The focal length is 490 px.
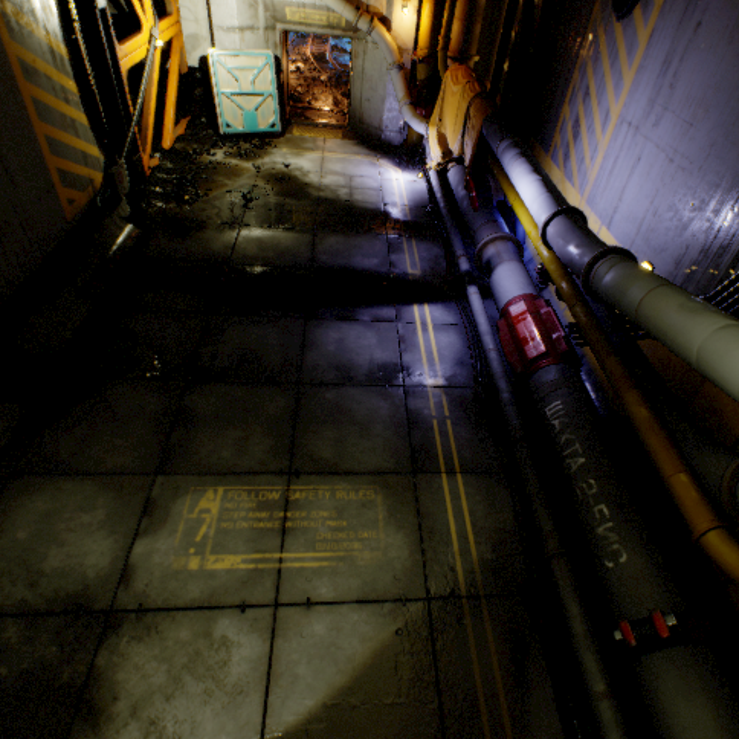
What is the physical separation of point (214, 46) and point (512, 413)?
12772 millimetres

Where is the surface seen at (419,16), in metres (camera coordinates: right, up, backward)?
(1.35, 9.34, -12.53)

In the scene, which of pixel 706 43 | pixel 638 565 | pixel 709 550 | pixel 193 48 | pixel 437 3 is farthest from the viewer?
pixel 193 48

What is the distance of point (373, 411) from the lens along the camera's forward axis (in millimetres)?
6758

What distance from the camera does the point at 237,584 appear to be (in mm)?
5019

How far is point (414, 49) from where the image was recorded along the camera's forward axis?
13061 mm

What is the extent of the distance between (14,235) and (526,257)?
336 inches

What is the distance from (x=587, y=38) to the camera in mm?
7763

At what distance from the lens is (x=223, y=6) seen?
476 inches

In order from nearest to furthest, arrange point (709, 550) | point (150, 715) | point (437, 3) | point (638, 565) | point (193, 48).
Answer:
1. point (709, 550)
2. point (150, 715)
3. point (638, 565)
4. point (437, 3)
5. point (193, 48)

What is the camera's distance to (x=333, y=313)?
8267 mm

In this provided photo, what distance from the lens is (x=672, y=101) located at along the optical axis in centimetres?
565

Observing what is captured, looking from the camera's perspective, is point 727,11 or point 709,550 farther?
point 727,11

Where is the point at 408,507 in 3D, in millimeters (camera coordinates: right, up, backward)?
(478, -1602, -5727)

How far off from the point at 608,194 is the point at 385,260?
4.20 m

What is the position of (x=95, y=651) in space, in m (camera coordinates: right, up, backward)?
(-2.37, -2.46, -4.56)

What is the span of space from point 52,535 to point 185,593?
61.3 inches

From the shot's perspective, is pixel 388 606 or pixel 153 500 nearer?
pixel 388 606

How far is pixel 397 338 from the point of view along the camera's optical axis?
26.0 ft

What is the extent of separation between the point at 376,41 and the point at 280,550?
12.7 metres

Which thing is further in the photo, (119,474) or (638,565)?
(119,474)

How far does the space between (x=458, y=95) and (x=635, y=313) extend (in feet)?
29.4

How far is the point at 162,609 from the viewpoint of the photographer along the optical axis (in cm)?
482
